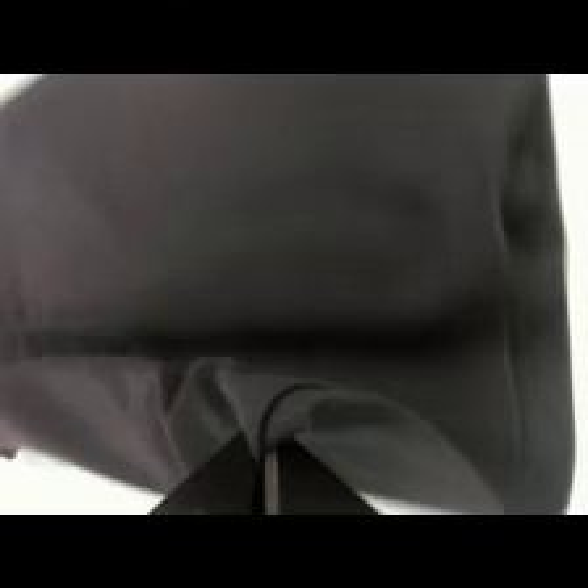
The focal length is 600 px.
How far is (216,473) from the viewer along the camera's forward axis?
152 millimetres

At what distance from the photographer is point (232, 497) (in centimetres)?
13.9

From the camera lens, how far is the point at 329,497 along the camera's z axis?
13.8cm

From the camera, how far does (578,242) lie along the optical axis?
179 millimetres

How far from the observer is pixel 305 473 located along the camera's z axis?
0.501 feet

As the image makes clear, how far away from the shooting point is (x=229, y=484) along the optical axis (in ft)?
0.480

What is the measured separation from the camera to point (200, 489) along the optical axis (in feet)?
0.469
